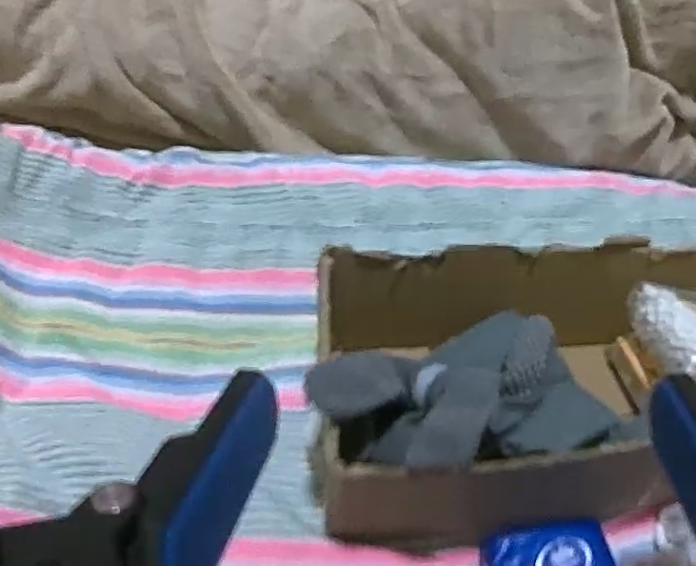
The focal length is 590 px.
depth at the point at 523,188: 406 mm
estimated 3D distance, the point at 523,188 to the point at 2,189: 368 mm
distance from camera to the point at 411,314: 305 mm
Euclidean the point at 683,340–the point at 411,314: 140 mm
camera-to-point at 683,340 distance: 249 mm
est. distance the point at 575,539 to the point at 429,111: 319 mm
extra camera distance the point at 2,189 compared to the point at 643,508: 94 mm
